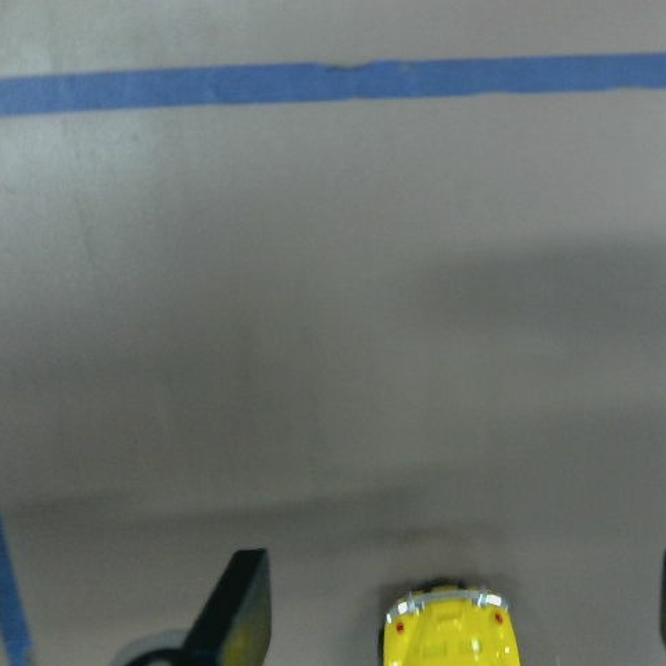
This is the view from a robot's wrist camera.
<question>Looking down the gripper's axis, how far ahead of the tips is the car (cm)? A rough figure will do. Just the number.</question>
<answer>4</answer>
